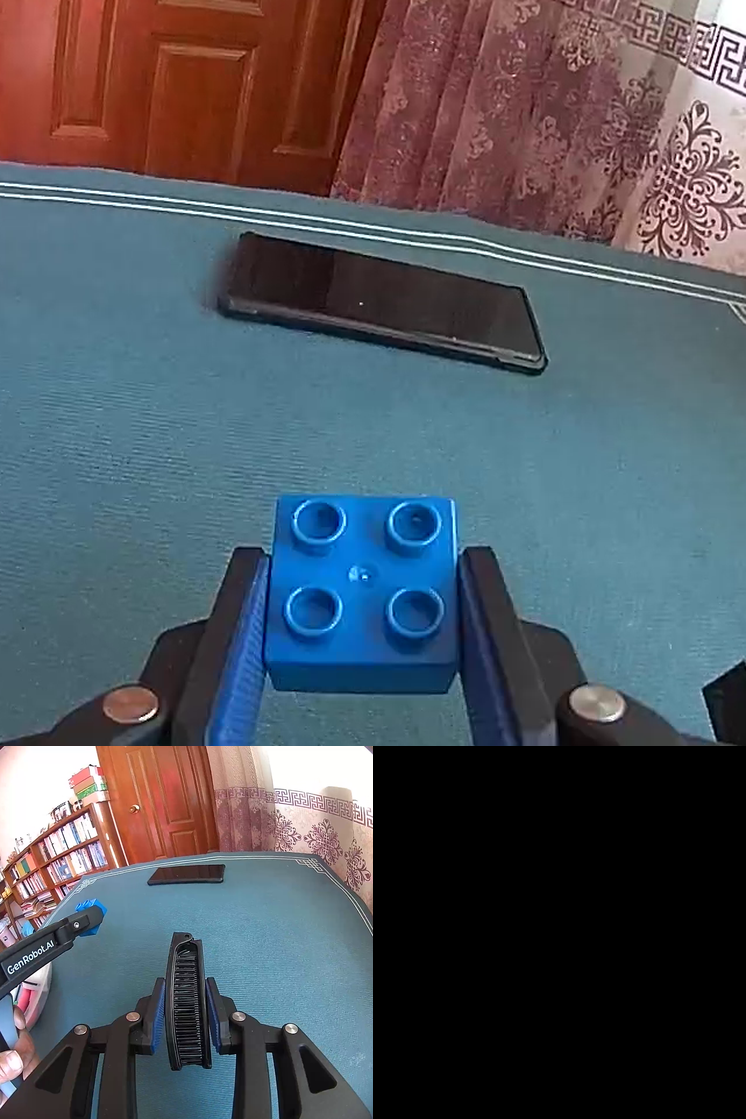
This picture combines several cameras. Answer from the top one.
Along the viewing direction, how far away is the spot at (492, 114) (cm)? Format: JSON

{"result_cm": 72.3}

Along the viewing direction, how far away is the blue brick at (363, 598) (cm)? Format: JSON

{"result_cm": 10.8}

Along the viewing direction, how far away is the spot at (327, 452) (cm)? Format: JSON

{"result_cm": 27.2}

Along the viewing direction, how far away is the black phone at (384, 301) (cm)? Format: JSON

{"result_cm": 35.7}

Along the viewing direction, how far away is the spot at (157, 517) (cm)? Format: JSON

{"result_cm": 22.8}

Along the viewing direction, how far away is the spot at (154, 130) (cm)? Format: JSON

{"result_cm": 117.5}

